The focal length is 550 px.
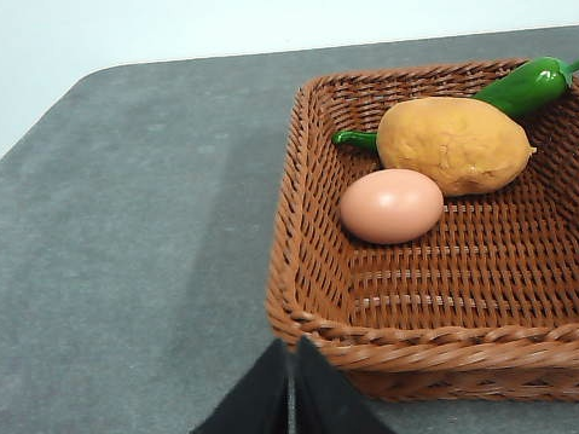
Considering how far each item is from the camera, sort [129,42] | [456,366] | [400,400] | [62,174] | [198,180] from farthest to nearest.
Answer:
1. [129,42]
2. [62,174]
3. [198,180]
4. [400,400]
5. [456,366]

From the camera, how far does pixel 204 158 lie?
472 millimetres

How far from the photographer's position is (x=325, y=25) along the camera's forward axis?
695 millimetres

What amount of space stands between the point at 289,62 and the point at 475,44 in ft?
0.740

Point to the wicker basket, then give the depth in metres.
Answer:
(464, 343), 0.194 metres

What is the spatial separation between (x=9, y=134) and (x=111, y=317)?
56.0 centimetres

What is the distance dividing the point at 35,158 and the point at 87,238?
16.6 cm

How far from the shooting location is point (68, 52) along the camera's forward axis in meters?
0.715

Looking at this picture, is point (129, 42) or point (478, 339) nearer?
point (478, 339)

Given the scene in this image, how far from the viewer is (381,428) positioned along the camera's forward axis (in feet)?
0.274

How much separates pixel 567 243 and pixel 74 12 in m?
0.629

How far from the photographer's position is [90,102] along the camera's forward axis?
0.625m

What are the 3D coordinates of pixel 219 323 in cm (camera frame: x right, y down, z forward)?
(-3.8, 5.8, 30.0)

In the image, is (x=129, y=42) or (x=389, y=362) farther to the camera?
(x=129, y=42)

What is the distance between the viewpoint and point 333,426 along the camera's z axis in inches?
3.31

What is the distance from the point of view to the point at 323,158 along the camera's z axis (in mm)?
361

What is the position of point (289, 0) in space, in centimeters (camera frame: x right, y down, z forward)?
(0.0, -26.6, 67.9)

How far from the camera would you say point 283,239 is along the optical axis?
253 mm
